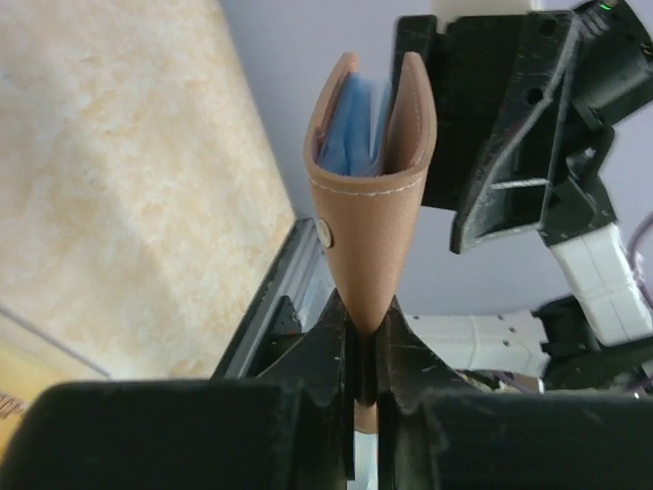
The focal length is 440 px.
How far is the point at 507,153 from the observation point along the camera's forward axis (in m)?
0.188

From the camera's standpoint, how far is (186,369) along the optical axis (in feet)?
1.405

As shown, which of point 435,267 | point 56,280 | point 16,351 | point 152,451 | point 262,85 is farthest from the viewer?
point 435,267

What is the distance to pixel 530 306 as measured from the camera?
83.5 centimetres

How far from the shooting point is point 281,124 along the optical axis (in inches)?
28.00

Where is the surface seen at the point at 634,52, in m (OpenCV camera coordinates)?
(0.179, -0.112, 0.240)

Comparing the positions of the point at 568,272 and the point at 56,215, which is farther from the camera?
the point at 568,272

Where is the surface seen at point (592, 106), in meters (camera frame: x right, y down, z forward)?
(0.171, -0.089, 0.268)

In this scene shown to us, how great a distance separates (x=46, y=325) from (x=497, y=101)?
0.308 meters

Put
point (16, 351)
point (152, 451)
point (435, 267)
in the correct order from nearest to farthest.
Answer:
point (152, 451) → point (16, 351) → point (435, 267)

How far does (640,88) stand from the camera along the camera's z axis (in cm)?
26.0

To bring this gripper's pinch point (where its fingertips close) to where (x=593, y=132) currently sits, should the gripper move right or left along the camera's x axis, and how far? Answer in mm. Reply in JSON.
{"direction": "right", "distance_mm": 167}

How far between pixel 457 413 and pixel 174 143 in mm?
479

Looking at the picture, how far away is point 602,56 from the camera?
0.247m

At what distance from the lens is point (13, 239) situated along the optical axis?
29.0 centimetres

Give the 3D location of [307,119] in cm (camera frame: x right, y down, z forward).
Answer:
(-3.0, -20.5, 73.1)

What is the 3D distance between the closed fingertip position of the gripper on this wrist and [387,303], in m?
0.041

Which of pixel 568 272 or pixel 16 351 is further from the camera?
pixel 568 272

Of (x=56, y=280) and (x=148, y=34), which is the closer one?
(x=56, y=280)

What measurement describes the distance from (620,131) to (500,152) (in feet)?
1.876

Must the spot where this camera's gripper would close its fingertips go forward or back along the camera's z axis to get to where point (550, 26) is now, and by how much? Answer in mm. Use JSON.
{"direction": "forward", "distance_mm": 42}

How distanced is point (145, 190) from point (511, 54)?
1.075 ft

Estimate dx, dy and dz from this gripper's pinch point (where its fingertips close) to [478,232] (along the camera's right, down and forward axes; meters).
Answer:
(0.052, -0.025, 0.037)

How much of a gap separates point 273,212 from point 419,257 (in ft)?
1.002

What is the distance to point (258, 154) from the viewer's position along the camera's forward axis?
65.4 centimetres

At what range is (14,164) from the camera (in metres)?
0.299

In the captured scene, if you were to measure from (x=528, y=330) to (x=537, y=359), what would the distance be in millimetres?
35
